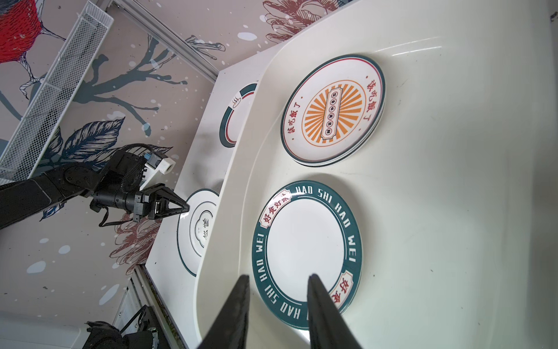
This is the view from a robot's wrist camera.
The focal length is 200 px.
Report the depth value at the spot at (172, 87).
71.7 centimeters

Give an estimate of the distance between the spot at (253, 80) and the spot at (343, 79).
31.3 centimeters

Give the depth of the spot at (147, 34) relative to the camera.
64.8 centimeters

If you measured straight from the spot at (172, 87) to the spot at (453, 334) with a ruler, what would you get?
87.6 centimeters

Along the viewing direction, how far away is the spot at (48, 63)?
50.9 centimeters

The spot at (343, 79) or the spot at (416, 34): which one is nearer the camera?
The spot at (416, 34)

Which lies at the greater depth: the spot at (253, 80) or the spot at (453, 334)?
The spot at (253, 80)

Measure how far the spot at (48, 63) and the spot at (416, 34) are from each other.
82.4 centimeters

